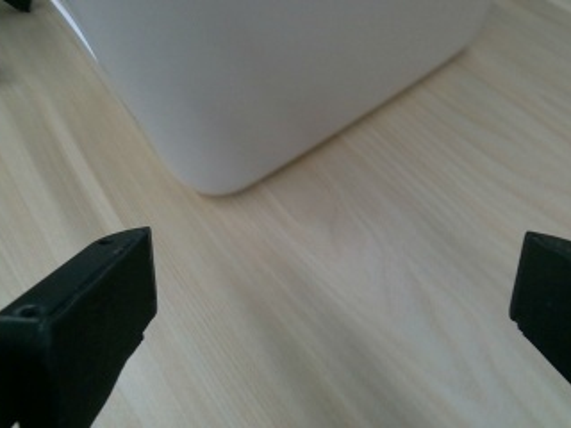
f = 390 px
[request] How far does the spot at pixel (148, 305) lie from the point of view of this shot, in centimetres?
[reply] 8.6
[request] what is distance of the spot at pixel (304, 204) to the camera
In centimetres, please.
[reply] 23.2
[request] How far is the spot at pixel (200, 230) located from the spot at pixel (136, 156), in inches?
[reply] 2.8
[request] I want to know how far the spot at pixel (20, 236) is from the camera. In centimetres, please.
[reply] 23.1
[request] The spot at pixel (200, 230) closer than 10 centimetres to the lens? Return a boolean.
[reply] false
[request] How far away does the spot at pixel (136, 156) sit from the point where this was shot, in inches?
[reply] 10.0
